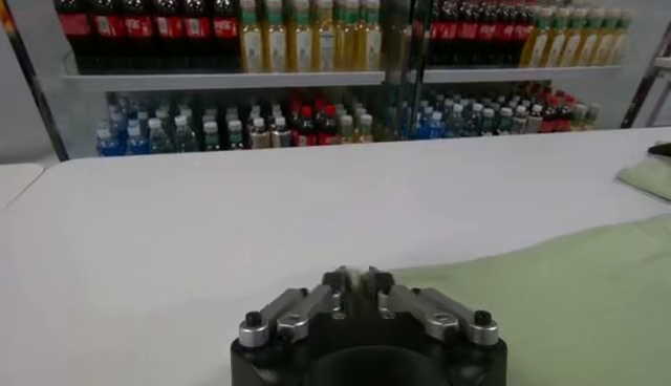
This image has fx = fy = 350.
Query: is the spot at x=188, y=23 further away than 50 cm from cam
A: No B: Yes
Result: B
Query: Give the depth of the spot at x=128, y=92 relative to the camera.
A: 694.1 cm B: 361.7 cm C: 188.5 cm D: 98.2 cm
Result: D
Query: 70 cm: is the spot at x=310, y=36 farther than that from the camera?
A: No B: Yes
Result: B
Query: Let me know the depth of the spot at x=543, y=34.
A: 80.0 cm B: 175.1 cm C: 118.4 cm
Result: C
